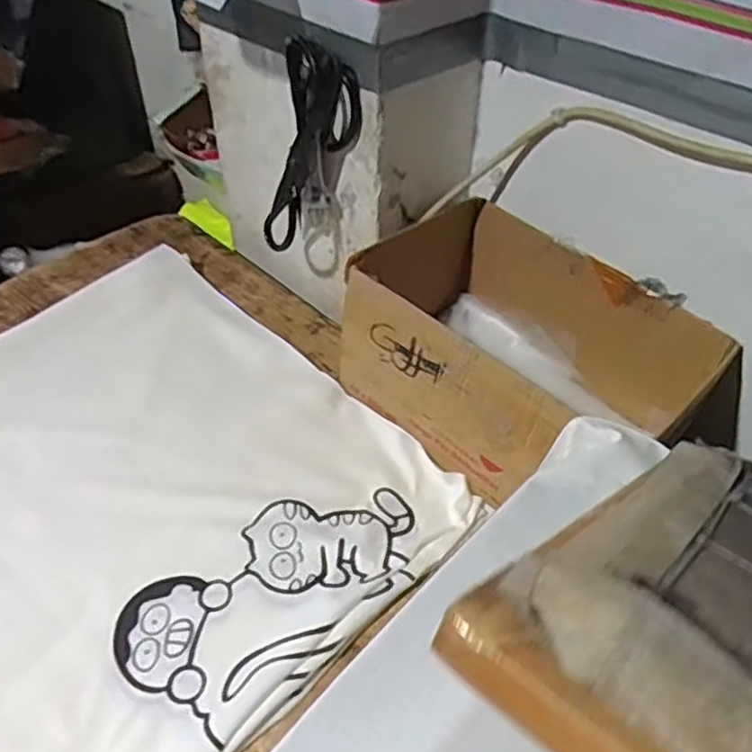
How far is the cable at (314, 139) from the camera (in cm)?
79.6
